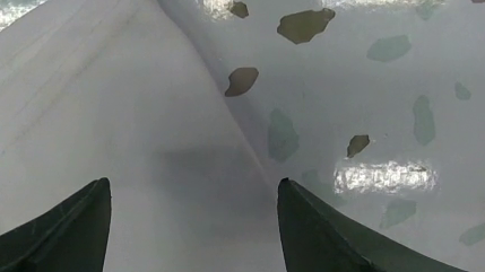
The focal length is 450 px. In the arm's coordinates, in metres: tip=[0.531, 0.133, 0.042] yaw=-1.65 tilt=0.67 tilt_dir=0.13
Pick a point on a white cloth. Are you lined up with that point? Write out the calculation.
White cloth: pixel (91, 90)
Going straight down, the gripper lands at: (203, 170)
Offset right in the picture ≈ -0.044 m
Offset up in the picture ≈ 0.031 m
Picture right, in the arm's axes = (cos(yaw), sin(yaw)) = (cos(-1.65), sin(-1.65)) = (-0.079, -0.997)
Picture up, in the arm's axes = (-sin(yaw), cos(yaw)) = (0.997, -0.079)
Move = offset right × picture right + offset up × picture up = -0.044 × (-0.079, -0.997) + 0.031 × (0.997, -0.079) = (0.034, 0.041) m
New position = tip + move = (0.531, 0.133) + (0.034, 0.041) = (0.565, 0.174) m
Length of the move = √(0.034² + 0.041²) = 0.053 m
Lined up (within 0.02 m)? 0.053 ≥ 0.02, so no
